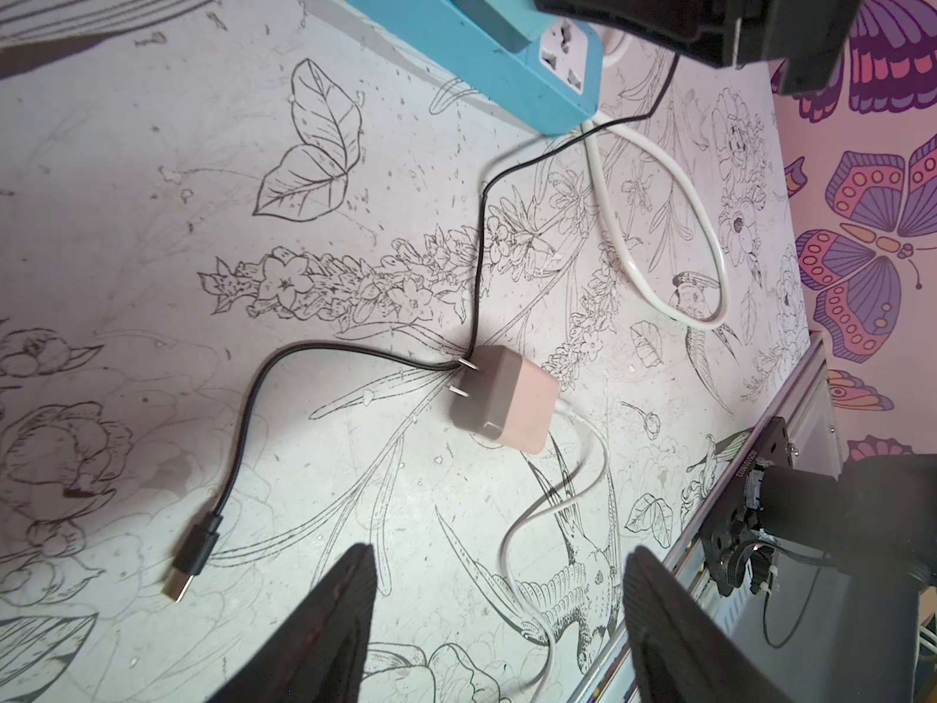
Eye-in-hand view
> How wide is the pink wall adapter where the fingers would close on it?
approx. 0.049 metres
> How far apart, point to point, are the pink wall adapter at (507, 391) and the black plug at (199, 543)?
approx. 0.123 metres
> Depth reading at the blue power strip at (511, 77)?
approx. 0.198 metres
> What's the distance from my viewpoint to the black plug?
approx. 0.130 metres
